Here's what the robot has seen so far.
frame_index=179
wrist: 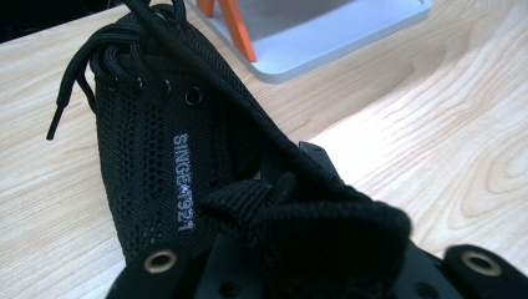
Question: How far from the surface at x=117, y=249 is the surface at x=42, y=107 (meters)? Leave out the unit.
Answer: 0.187

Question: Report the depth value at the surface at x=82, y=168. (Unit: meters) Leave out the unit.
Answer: 0.231

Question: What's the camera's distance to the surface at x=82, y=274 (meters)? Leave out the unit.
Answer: 0.167

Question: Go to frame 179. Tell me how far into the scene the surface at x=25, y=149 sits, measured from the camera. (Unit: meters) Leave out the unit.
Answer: 0.225

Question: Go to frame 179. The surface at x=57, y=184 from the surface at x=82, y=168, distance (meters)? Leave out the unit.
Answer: 0.024

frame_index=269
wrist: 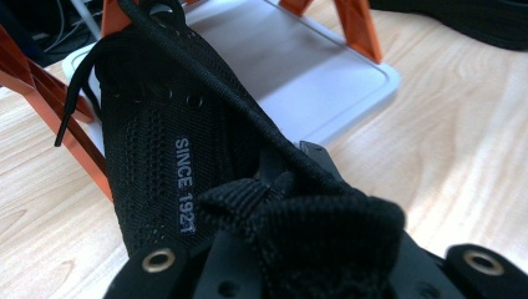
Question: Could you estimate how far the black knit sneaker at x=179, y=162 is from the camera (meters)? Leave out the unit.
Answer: 0.123

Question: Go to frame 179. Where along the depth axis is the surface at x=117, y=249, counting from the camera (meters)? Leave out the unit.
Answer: 0.187

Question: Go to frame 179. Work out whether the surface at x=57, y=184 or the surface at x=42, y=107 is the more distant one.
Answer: surface at x=42, y=107

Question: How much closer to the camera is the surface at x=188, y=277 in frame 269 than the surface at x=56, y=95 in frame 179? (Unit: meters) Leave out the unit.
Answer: 0.233

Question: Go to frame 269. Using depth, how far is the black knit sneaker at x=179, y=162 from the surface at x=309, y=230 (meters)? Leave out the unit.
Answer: 0.084

